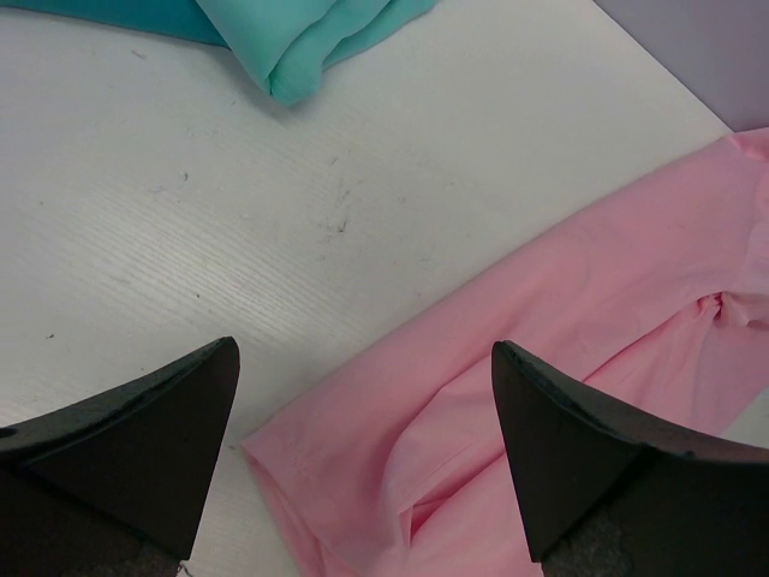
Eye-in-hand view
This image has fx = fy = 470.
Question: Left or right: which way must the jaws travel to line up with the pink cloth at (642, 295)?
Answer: Right

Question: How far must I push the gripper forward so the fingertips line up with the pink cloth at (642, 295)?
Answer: Around 6.3 inches

